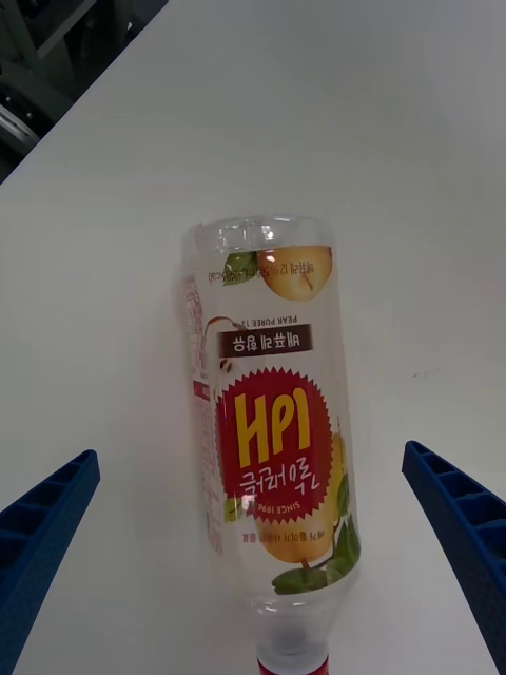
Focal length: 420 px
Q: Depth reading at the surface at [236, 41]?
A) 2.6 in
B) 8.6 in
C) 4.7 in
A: B)
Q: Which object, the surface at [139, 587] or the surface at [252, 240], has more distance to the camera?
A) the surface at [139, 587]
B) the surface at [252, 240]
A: A)
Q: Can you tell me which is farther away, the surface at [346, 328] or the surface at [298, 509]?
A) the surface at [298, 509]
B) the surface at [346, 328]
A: B)
